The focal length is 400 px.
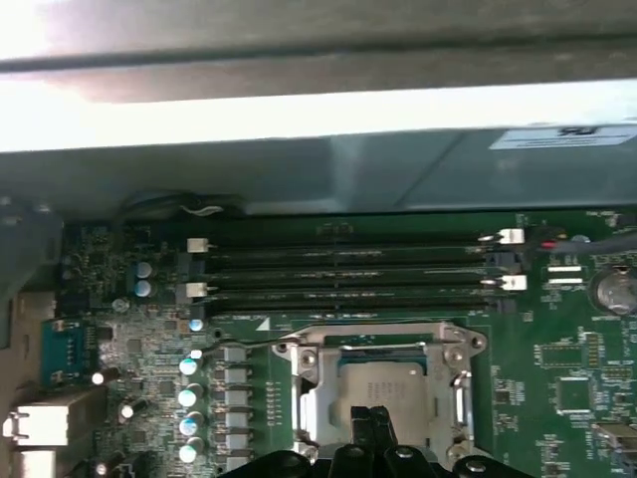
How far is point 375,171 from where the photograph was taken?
0.12m

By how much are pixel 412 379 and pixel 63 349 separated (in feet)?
0.56

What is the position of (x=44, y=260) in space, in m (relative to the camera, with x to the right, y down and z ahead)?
(-0.110, 0.007, 0.157)

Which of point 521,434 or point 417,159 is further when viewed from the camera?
point 521,434

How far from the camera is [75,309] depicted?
0.621ft

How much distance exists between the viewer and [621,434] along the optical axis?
0.17 metres

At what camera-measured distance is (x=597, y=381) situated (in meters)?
0.19

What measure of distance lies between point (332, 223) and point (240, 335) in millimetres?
71

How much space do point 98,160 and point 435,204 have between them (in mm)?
132

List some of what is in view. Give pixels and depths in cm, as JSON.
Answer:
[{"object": "cpu cover", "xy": [311, 403], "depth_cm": 18.4}]

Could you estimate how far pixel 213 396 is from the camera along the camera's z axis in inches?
7.61

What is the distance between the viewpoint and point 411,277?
0.624ft

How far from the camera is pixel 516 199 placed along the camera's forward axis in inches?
6.74

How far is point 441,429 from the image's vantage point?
7.11 inches

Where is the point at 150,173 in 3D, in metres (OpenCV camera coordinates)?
(-0.056, -0.023, 0.131)

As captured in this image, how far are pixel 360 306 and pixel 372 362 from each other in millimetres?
27

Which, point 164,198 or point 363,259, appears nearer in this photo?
point 164,198

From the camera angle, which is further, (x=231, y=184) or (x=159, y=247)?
(x=159, y=247)
